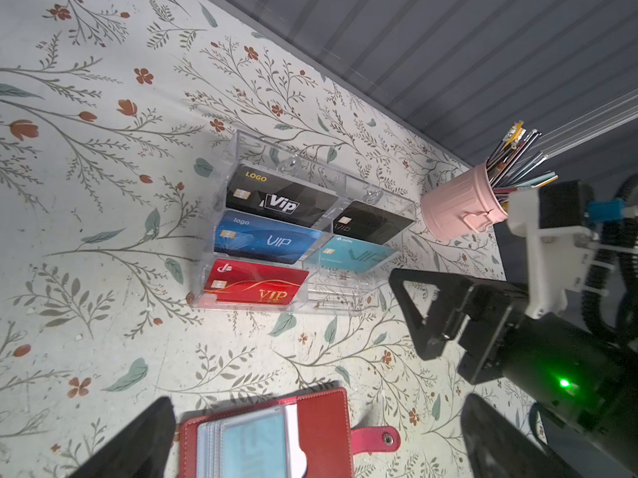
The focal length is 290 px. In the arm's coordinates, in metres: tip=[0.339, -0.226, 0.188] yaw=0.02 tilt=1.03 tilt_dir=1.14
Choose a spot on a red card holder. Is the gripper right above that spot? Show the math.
Red card holder: pixel (326, 445)
Going straight down, the gripper lands at: (181, 397)
Error right in the image ≈ 0.133 m
Error up in the image ≈ -0.043 m
Image right, in the arm's axes = (cos(yaw), sin(yaw)) = (cos(0.02), sin(0.02)) = (1.000, 0.020)
Image up, in the arm's axes = (-sin(yaw), cos(yaw)) = (-0.020, 1.000)
Move = error right × image right + error up × image up = 0.133 × (1.000, 0.020) + (-0.043) × (-0.020, 1.000) = (0.134, -0.040) m
Goal = tip + move = (0.339, -0.226) + (0.134, -0.040) = (0.473, -0.266) m
Length of the move = √(0.134² + (-0.040)²) = 0.140 m
Lined up (within 0.02 m)? 0.140 ≥ 0.02, so no
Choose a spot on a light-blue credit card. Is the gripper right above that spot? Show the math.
Light-blue credit card: pixel (346, 254)
Going straight down, the gripper lands at: (181, 397)
Error right in the image ≈ 0.123 m
Error up in the image ≈ 0.120 m
Image right, in the arm's axes = (cos(yaw), sin(yaw)) = (cos(0.02), sin(0.02)) = (1.000, 0.020)
Image up, in the arm's axes = (-sin(yaw), cos(yaw)) = (-0.020, 1.000)
Move = error right × image right + error up × image up = 0.123 × (1.000, 0.020) + 0.120 × (-0.020, 1.000) = (0.121, 0.122) m
Goal = tip + move = (0.339, -0.226) + (0.121, 0.122) = (0.460, -0.104) m
Length of the move = √(0.121² + 0.122²) = 0.172 m
Lined up (within 0.02 m)? 0.172 ≥ 0.02, so no
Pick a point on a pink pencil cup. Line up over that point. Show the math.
Pink pencil cup: pixel (460, 207)
Going straight down, the gripper lands at: (181, 397)
Error right in the image ≈ 0.354 m
Error up in the image ≈ 0.241 m
Image right, in the arm's axes = (cos(yaw), sin(yaw)) = (cos(0.02), sin(0.02)) = (1.000, 0.020)
Image up, in the arm's axes = (-sin(yaw), cos(yaw)) = (-0.020, 1.000)
Move = error right × image right + error up × image up = 0.354 × (1.000, 0.020) + 0.241 × (-0.020, 1.000) = (0.349, 0.248) m
Goal = tip + move = (0.339, -0.226) + (0.349, 0.248) = (0.688, 0.022) m
Length of the move = √(0.349² + 0.248²) = 0.428 m
Lined up before the move (within 0.02 m)? 0.428 ≥ 0.02, so no
